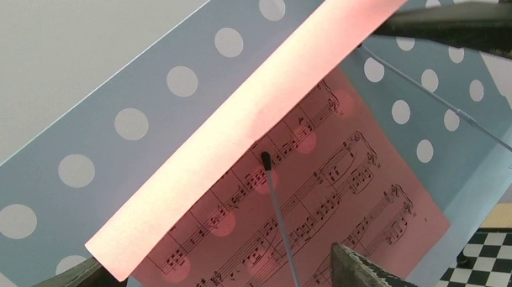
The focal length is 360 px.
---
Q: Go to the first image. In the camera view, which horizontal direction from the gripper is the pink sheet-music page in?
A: right
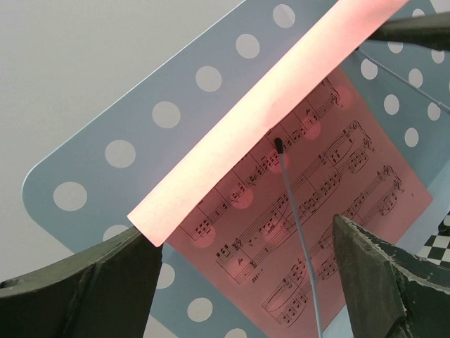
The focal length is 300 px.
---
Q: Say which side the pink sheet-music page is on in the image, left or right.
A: right
